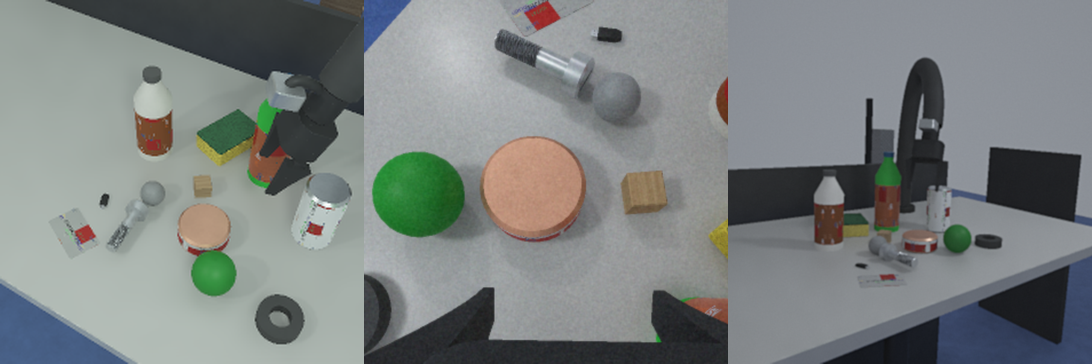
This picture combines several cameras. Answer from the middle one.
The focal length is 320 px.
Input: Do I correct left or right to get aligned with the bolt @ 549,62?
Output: left
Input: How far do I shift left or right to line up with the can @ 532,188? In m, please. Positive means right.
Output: -0.025
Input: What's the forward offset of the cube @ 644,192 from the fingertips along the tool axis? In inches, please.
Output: 4.7
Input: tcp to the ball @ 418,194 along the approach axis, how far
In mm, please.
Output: 84
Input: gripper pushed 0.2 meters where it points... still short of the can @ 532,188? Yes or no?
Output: no
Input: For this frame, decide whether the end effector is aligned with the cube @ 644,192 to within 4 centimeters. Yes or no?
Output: no
